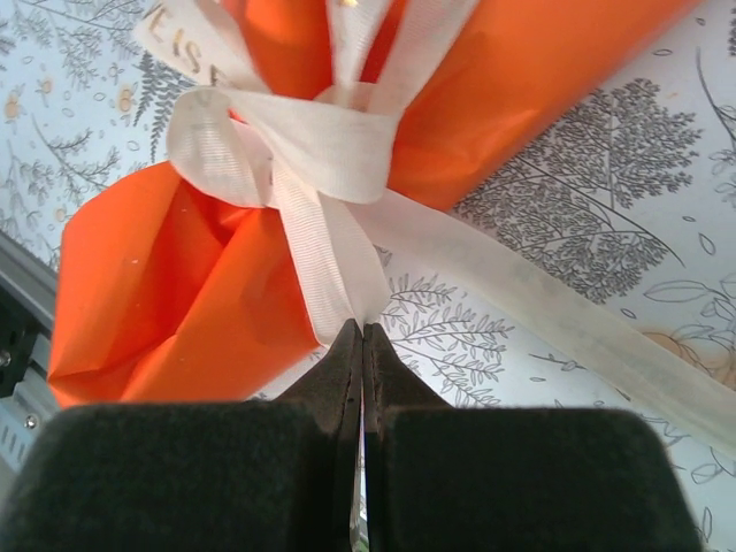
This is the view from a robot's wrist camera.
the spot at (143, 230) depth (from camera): 14.9 cm.
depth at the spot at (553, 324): 19.2 cm.
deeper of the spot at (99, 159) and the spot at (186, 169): The spot at (99, 159).
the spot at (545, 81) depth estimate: 14.1 cm.
